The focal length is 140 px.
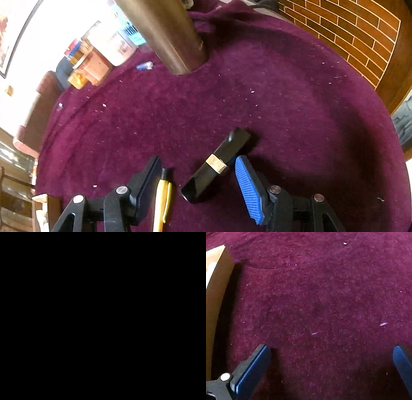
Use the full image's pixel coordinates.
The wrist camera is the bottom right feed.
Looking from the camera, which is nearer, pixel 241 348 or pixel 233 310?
pixel 241 348

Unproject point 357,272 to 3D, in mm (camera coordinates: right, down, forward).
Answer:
(54, -48, 148)

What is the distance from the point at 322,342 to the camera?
116 millimetres

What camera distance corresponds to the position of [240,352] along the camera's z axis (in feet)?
0.395

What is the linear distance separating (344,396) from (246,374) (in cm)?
7.0

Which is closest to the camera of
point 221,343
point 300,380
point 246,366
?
point 246,366

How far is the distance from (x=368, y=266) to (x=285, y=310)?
10.7cm

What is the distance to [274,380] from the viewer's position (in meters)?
0.106

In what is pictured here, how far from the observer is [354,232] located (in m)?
0.190

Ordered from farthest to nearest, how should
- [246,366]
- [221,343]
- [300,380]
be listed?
[221,343], [300,380], [246,366]

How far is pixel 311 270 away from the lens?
0.157 m

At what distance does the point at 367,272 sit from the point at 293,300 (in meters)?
0.088

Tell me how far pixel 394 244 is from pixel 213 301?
254 mm

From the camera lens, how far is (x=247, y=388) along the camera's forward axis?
0.249 feet

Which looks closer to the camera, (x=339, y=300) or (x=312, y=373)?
(x=312, y=373)

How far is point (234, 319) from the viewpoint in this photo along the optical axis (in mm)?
139

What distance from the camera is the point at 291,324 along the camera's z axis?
0.128 m

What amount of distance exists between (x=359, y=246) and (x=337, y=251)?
0.114ft

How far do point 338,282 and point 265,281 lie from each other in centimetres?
8.2

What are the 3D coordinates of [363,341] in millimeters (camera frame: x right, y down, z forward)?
(45, 22, 112)

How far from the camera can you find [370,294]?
13.2 cm

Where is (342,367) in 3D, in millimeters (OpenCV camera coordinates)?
(25, 41, 104)

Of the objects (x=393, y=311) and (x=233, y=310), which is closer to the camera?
(x=393, y=311)
